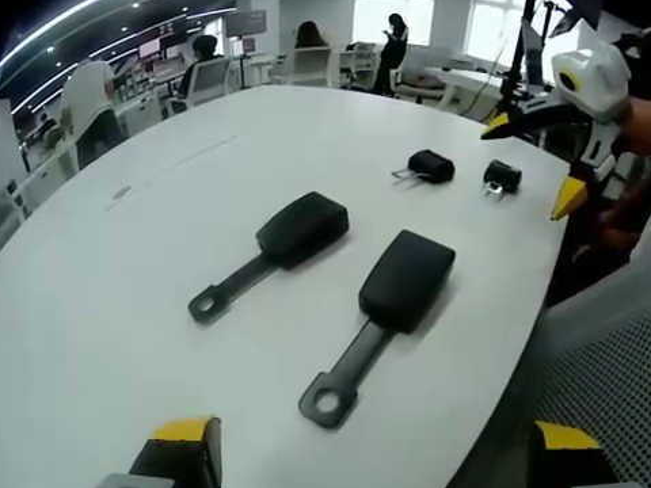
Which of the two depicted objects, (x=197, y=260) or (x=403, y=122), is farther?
(x=403, y=122)

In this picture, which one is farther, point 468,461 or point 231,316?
point 231,316

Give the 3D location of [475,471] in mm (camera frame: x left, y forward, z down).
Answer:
(-83, 110, 130)

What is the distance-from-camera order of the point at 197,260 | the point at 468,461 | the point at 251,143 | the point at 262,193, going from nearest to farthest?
the point at 468,461, the point at 197,260, the point at 262,193, the point at 251,143

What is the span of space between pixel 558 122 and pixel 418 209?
0.675 ft

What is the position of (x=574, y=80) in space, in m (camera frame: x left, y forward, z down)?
(-0.246, 0.182, -0.192)

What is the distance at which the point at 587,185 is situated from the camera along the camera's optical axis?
0.602ft

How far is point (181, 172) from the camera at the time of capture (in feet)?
1.307

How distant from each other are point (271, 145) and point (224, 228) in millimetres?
210

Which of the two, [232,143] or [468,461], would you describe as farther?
[232,143]

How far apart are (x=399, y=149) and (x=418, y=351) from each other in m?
0.328

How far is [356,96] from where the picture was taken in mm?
714

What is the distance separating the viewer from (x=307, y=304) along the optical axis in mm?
207

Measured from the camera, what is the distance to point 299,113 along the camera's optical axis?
586mm

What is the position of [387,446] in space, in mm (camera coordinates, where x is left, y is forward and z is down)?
(-31, 128, 112)

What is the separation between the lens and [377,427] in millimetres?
137

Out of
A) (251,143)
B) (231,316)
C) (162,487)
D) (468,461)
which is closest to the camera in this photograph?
(162,487)

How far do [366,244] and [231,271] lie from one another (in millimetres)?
120

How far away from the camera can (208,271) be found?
9.39 inches

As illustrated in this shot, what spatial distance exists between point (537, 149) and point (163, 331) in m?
0.722

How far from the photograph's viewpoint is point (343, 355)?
6.73 inches

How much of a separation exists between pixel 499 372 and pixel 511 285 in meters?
0.089

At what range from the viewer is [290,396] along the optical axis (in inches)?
6.10
